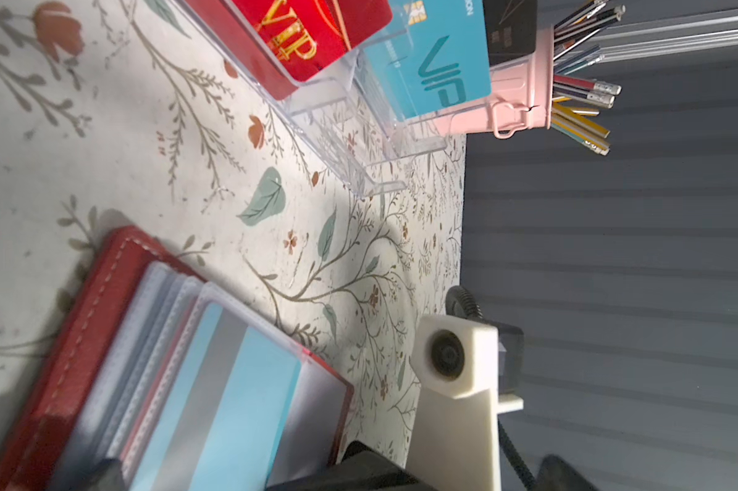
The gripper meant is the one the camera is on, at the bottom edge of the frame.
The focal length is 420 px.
- Compared with the jaws, is the open red booklet-style card holder at (80, 335) on the left or the right?
= left
- Compared with the jaws, is the credit cards at (247, 418) on the left or the right?
= left
- Measured only along the gripper's pointing direction, how far away from the fingertips is the credit cards at (247, 418)? Answer in cm. Leave out the unit.
= 3.8
- What distance along the pointing axis separates the jaws from the open red booklet-style card holder at (80, 335)? Answer in cm. Leave out the unit.
= 1.8
